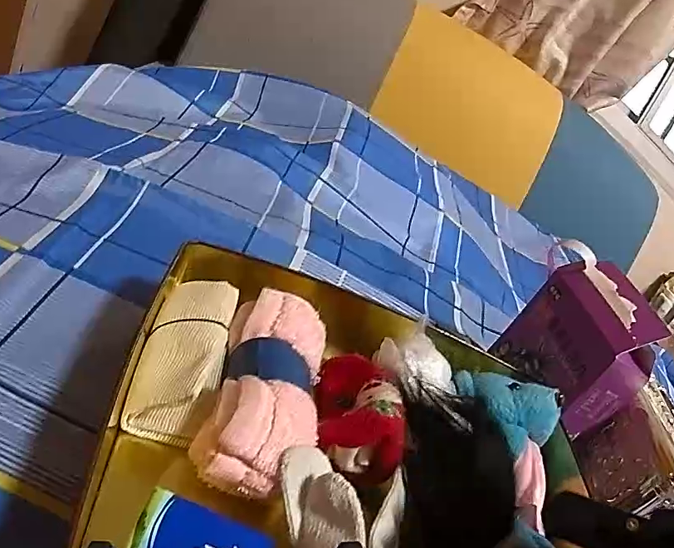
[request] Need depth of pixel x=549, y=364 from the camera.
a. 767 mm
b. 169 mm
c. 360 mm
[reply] c.
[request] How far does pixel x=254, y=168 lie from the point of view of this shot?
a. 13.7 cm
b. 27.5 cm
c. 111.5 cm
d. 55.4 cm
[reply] d.
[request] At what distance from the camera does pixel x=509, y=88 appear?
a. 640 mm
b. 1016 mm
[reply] b.
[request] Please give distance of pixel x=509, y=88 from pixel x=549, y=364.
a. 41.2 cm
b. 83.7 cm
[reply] b.
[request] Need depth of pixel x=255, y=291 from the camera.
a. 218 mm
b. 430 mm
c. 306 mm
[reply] c.
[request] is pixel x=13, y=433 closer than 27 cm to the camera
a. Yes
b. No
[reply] a.
